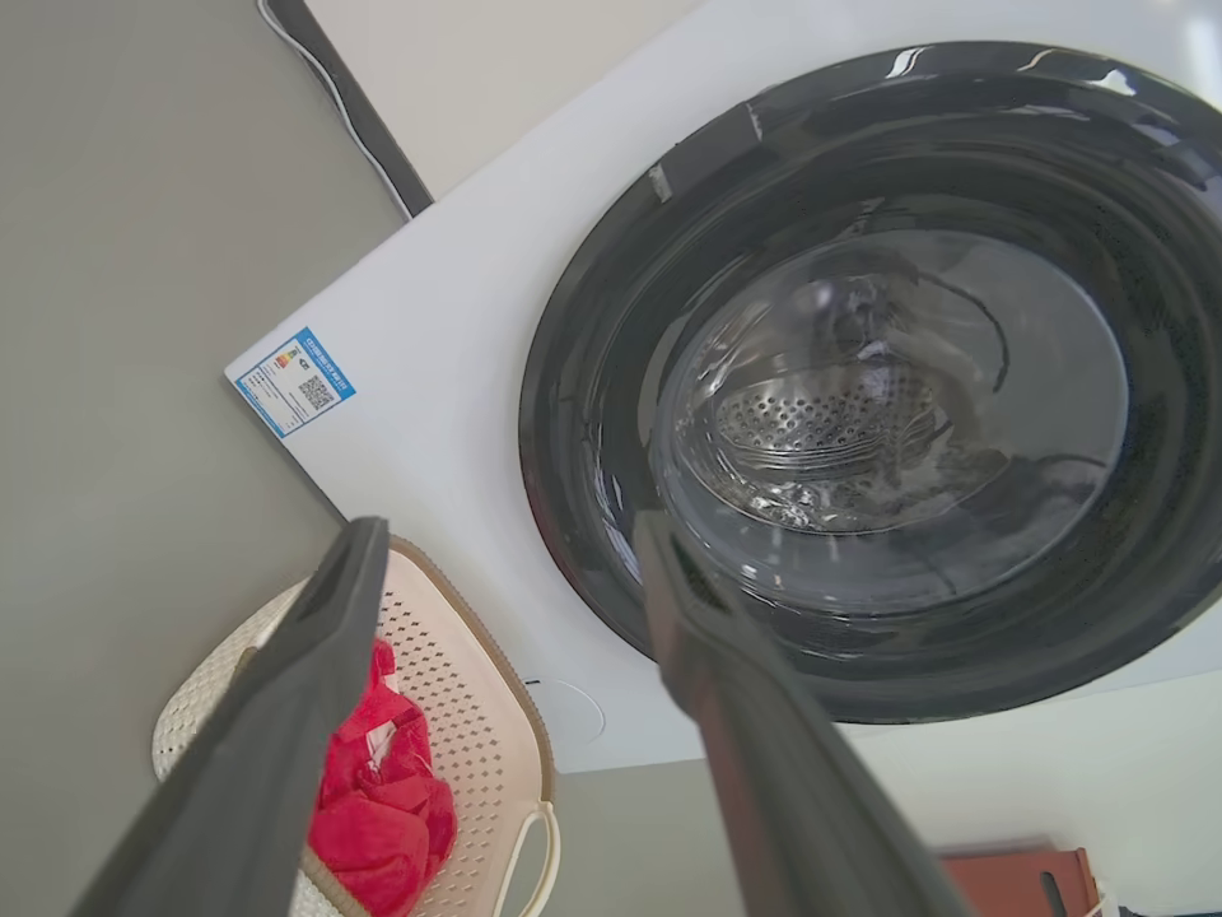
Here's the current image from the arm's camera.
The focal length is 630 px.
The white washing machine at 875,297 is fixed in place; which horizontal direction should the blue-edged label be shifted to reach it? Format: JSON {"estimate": "right"}
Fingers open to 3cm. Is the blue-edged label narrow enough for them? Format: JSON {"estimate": false}
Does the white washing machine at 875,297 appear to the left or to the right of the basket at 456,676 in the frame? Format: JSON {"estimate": "right"}
